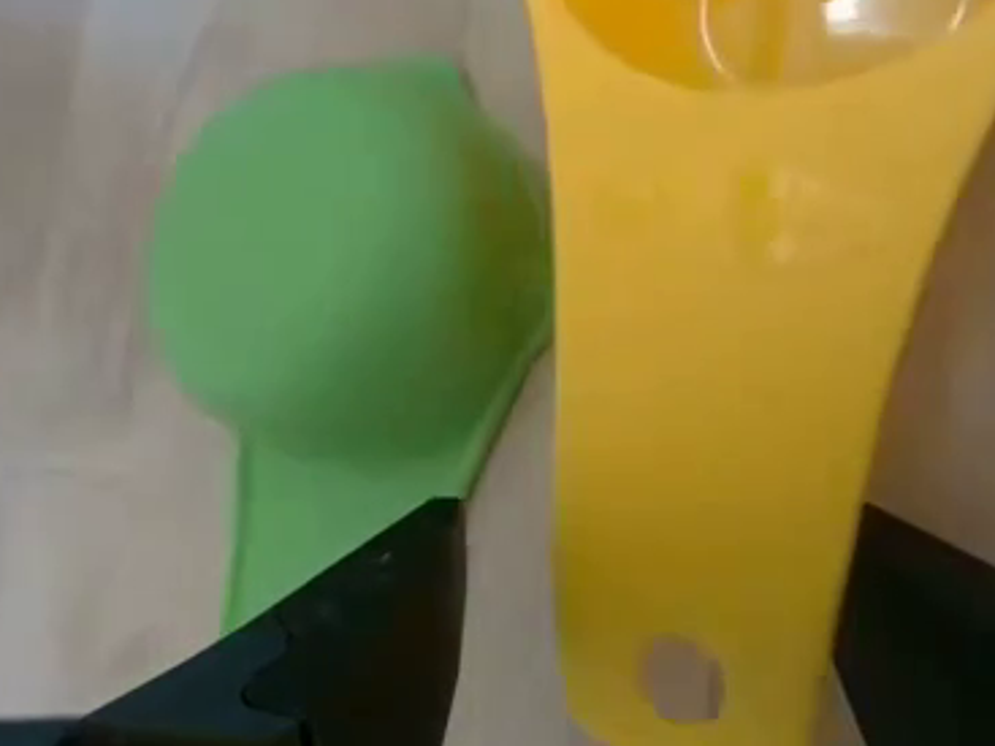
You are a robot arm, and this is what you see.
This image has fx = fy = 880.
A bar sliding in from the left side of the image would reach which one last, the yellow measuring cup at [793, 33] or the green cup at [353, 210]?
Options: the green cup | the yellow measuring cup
the yellow measuring cup
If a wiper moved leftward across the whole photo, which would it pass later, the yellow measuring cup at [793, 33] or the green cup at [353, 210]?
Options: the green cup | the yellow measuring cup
the green cup
